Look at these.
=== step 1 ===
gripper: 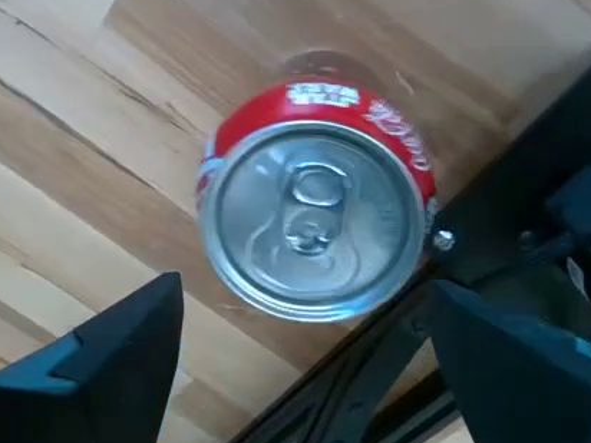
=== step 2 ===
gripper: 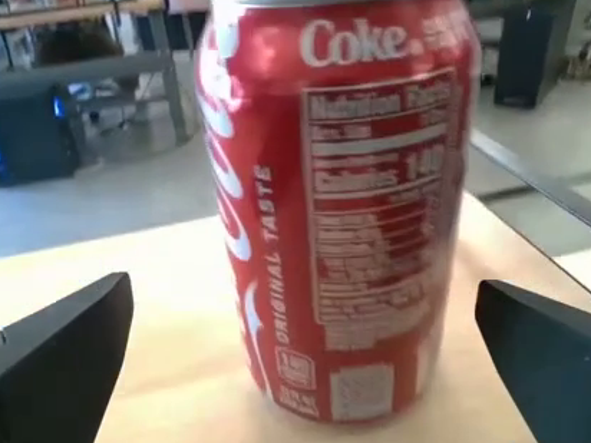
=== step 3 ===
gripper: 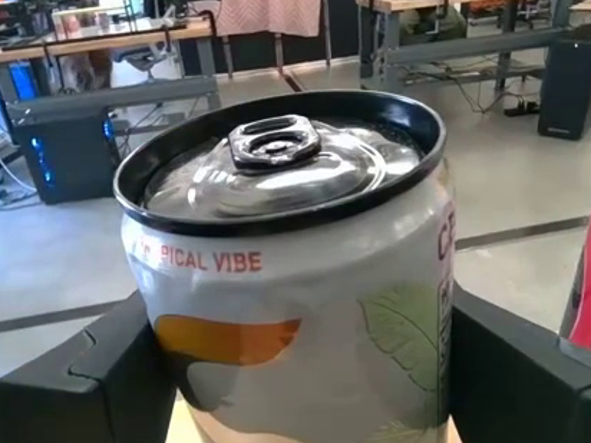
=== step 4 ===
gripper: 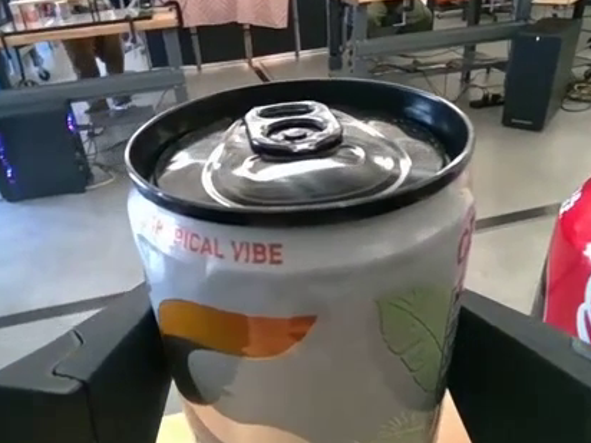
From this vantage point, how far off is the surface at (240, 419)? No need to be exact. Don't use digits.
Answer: Eight centimetres.
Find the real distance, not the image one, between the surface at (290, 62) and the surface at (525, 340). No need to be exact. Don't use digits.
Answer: Four hundred ninety-eight centimetres.
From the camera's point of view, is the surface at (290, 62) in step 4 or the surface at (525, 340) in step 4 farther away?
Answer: The surface at (290, 62) in step 4.
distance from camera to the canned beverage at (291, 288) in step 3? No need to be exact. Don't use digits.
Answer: Six centimetres.
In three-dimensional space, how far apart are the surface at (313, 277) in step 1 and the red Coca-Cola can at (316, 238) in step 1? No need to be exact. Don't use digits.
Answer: One centimetre.
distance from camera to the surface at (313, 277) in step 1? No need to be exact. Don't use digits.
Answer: Twelve centimetres.
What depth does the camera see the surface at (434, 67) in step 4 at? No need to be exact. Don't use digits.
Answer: Three hundred fifty centimetres.
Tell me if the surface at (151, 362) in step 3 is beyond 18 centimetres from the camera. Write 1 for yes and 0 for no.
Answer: 0
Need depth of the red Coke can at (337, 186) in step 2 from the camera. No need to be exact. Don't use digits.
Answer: Ten centimetres.
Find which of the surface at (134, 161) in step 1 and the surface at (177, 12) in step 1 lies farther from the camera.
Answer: The surface at (134, 161) in step 1.
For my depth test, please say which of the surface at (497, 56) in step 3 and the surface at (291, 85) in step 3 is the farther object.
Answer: The surface at (291, 85) in step 3.
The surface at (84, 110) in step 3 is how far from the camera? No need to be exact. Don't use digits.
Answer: Two hundred fifty centimetres.
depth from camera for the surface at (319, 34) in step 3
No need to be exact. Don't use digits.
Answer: Four hundred seventy-seven centimetres.
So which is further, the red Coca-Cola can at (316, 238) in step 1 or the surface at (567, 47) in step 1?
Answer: The surface at (567, 47) in step 1.
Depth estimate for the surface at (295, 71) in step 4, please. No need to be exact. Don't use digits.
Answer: Four hundred forty-six centimetres.
